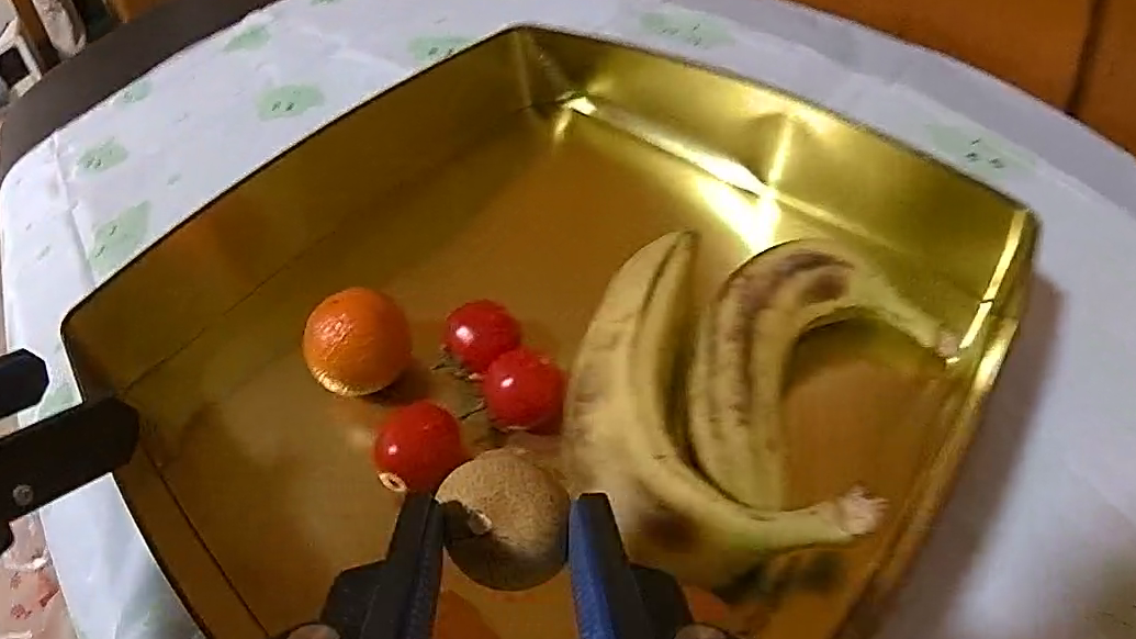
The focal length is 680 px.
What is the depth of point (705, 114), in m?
0.292
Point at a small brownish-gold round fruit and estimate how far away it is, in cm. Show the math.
Position in the image: (503, 505)
Endpoints: (494, 452), (520, 590)
Span in pixels = sqrt((520 - 494)^2 + (590 - 452)^2) = 140 px
True span ≈ 2.8 cm
Depth = focal length * true span / span in pixels = 680 * 2.8 / 140 = 13.6 cm
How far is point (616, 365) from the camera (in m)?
0.201
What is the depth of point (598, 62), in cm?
32.0
